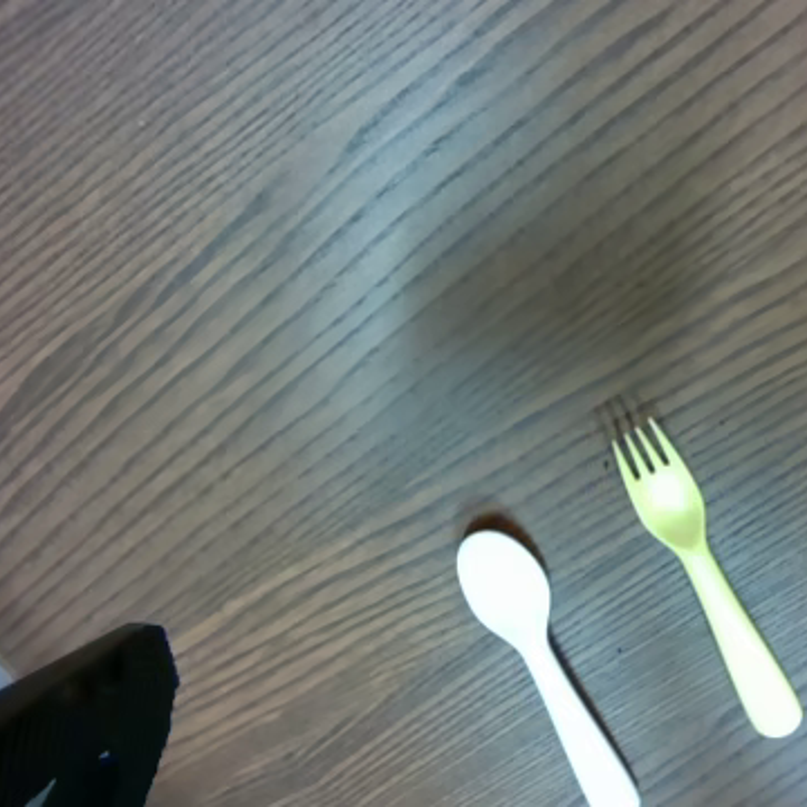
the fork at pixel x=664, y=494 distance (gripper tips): 195 mm.
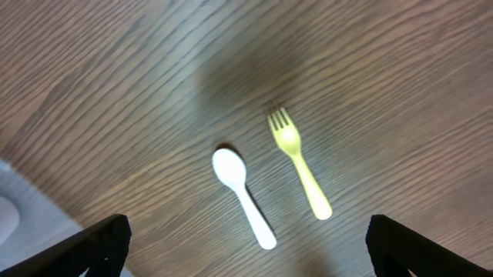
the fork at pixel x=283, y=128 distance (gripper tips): 185 mm.
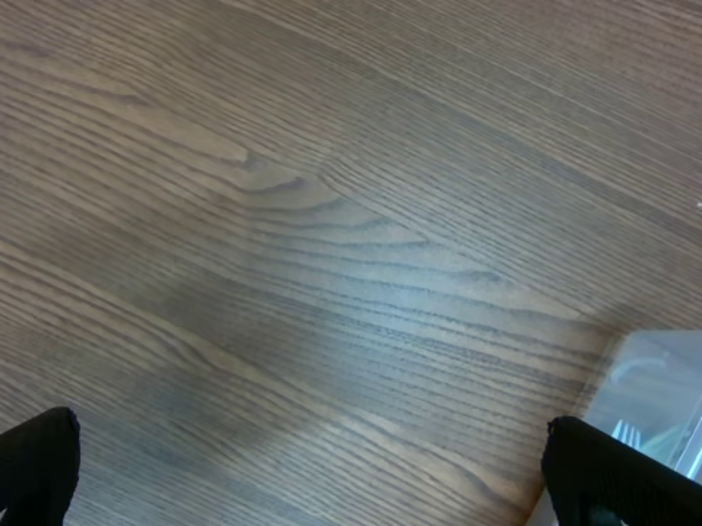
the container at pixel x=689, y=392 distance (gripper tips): 244 mm.
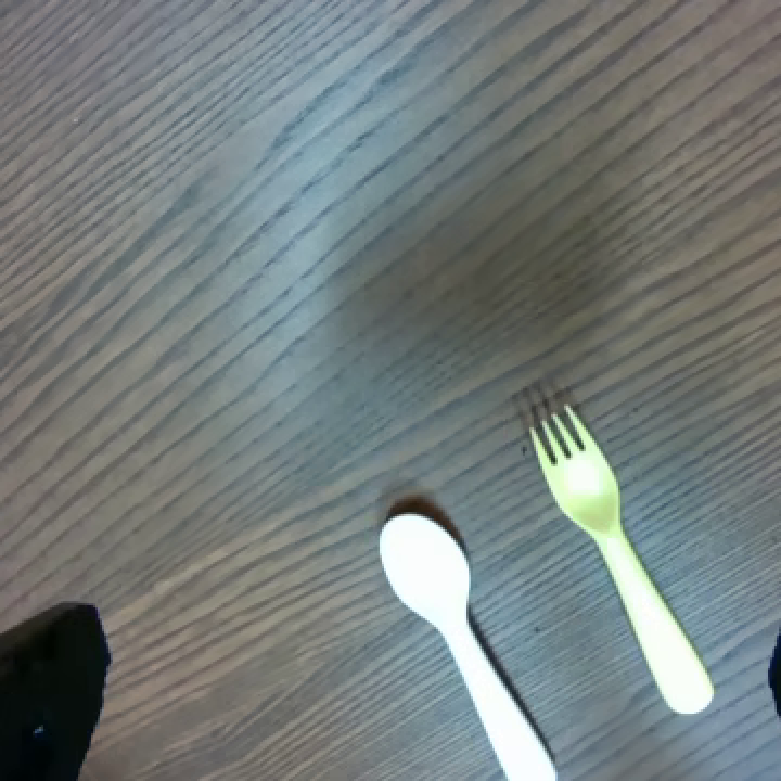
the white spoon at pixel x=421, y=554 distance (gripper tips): 200 mm.
